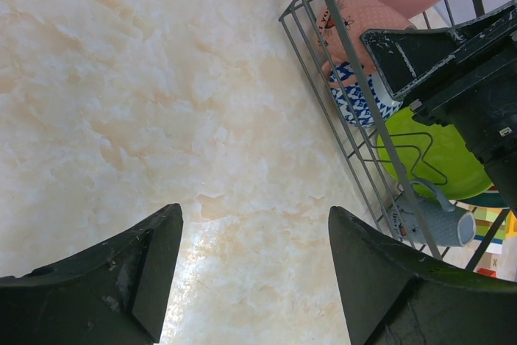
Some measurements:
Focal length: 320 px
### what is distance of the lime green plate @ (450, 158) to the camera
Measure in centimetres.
39.9

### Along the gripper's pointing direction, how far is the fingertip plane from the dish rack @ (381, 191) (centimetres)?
21.0

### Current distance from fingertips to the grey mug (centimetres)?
35.6

